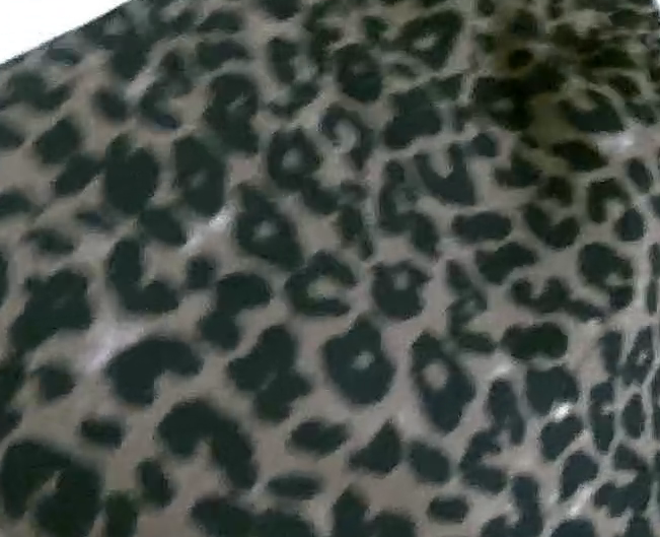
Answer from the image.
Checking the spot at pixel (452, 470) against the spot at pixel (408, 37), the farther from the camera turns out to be the spot at pixel (408, 37).
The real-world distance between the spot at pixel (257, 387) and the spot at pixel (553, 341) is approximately 9.9 centimeters.
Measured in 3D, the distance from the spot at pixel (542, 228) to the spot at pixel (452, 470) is 9.8 centimeters.
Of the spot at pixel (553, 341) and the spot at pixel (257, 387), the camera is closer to the spot at pixel (257, 387).
